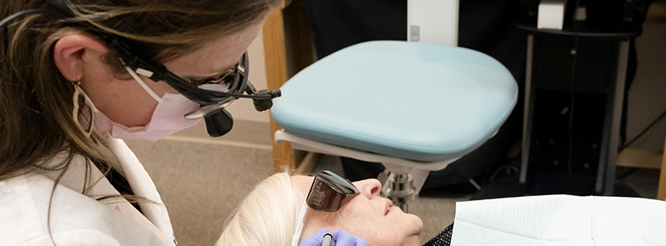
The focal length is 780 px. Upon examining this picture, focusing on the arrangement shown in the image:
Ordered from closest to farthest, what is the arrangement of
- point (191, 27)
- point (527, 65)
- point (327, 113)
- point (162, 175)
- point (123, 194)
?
point (191, 27) < point (123, 194) < point (327, 113) < point (527, 65) < point (162, 175)

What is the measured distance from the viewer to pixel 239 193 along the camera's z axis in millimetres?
2535

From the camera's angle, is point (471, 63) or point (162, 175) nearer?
point (471, 63)

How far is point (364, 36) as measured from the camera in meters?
2.29

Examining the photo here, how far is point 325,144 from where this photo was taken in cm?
145

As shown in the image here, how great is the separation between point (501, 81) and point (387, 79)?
0.73 feet

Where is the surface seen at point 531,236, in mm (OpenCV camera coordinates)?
(307, 175, 1195)

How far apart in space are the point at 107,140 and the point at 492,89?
2.57ft

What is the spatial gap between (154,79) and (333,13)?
1556 millimetres

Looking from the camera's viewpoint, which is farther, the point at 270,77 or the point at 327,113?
the point at 270,77

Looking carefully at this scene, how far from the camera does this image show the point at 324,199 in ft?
4.00

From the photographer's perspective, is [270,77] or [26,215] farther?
[270,77]

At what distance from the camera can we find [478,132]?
4.49 ft

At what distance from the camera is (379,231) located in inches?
50.2

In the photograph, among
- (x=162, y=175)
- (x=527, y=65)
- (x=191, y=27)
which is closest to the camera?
(x=191, y=27)

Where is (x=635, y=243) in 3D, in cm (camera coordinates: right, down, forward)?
(45, 18, 115)

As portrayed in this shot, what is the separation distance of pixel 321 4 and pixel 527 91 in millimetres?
634

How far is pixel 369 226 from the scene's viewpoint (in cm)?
128

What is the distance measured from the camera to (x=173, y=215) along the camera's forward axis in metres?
2.39

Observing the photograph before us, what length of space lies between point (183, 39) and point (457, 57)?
1.01 metres

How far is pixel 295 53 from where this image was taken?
7.94 ft

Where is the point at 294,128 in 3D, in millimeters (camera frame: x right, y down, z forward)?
(-71, 11, 1434)

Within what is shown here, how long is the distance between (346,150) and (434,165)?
0.55ft
